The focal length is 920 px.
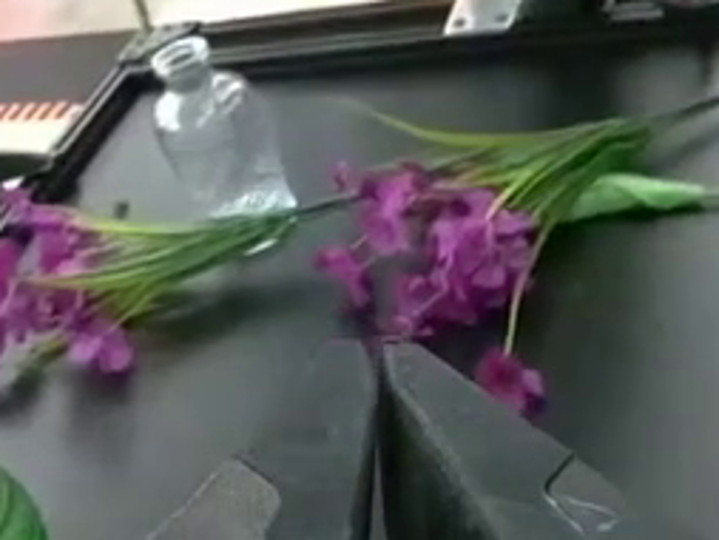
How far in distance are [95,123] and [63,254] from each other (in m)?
0.202

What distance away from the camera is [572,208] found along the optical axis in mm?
500

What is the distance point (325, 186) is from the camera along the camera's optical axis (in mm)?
598

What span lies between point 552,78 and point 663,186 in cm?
15.4

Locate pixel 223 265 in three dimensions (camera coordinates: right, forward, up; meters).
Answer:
(-0.085, 0.565, 0.003)

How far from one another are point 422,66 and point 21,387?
35.9cm

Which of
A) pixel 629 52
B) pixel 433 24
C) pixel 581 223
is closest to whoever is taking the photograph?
pixel 581 223

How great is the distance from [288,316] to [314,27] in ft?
1.114

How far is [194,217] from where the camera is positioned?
61.1cm

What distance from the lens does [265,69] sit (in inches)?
29.02

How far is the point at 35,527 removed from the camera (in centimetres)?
40.2

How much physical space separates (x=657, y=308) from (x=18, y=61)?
9.839 feet

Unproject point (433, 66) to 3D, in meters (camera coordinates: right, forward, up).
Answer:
(0.052, 0.671, 0.149)

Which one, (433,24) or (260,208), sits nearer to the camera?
(260,208)

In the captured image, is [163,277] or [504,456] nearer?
[504,456]

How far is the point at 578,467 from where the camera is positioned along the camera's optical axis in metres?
0.075

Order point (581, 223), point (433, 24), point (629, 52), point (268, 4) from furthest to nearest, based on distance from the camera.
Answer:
1. point (268, 4)
2. point (433, 24)
3. point (629, 52)
4. point (581, 223)

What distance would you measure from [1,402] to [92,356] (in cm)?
7.2

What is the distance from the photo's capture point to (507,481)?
0.072m

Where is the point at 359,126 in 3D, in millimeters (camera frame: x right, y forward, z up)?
(-2, 639, 100)

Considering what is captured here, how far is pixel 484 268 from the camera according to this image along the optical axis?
0.451 metres

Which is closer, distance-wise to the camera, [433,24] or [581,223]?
[581,223]

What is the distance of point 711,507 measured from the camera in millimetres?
372
